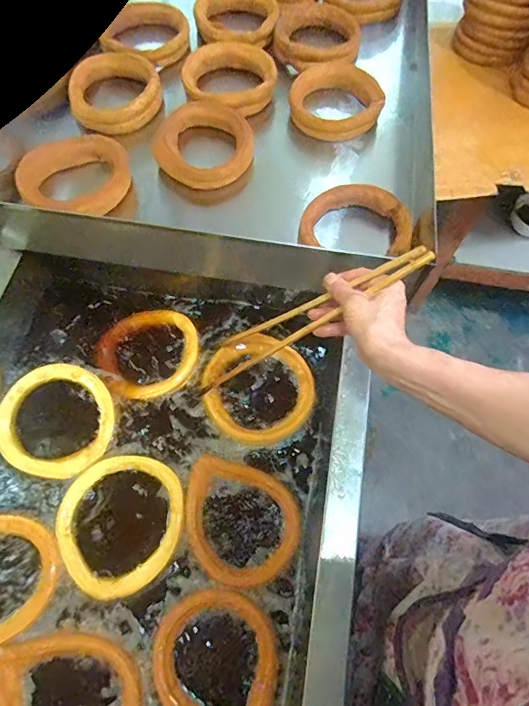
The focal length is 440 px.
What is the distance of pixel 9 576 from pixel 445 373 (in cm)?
57.6

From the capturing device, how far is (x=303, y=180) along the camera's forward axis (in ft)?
2.665

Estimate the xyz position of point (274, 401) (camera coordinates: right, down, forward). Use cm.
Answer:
(1.5, 7.3, 65.5)

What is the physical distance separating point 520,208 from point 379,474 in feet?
3.115

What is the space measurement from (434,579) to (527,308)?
1.439 meters

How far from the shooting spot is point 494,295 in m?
1.606

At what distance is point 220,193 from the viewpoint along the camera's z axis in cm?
73.7

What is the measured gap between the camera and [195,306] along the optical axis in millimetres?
728

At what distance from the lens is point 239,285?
0.728 meters

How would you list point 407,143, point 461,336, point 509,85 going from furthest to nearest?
point 461,336 > point 509,85 > point 407,143

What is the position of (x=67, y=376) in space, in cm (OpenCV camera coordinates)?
(-30.2, 3.6, 67.0)

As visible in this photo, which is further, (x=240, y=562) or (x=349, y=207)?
(x=349, y=207)

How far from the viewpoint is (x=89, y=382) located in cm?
66.7

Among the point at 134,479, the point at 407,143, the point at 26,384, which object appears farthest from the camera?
the point at 407,143

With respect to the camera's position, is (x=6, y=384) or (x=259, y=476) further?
(x=6, y=384)

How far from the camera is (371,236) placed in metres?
0.692

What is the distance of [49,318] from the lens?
0.711 meters

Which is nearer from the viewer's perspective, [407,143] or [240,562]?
[240,562]

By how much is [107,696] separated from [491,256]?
1385 millimetres

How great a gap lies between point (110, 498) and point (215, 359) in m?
0.246

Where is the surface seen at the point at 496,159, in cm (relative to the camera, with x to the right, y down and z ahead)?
(46.5, -38.8, 87.8)

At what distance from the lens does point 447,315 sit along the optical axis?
1592 millimetres

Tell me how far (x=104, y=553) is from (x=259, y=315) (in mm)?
403
